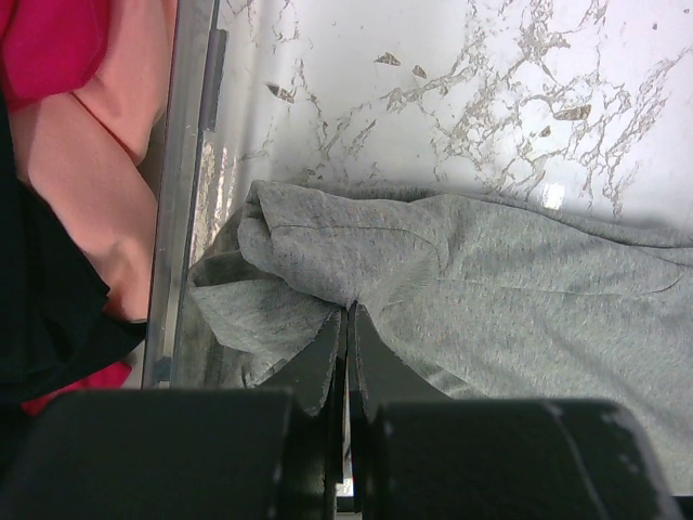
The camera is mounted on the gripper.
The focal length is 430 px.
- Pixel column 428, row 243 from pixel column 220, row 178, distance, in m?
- 0.126 m
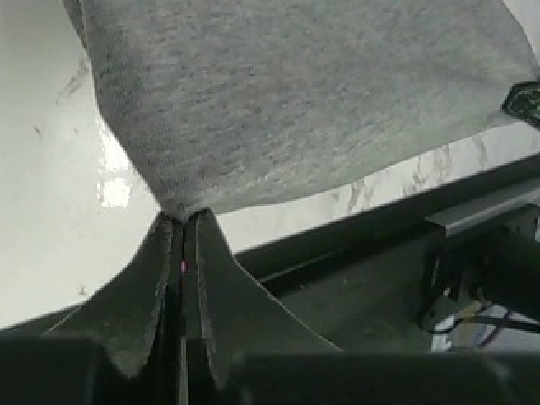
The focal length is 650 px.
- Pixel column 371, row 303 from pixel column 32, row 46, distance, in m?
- 0.322 m
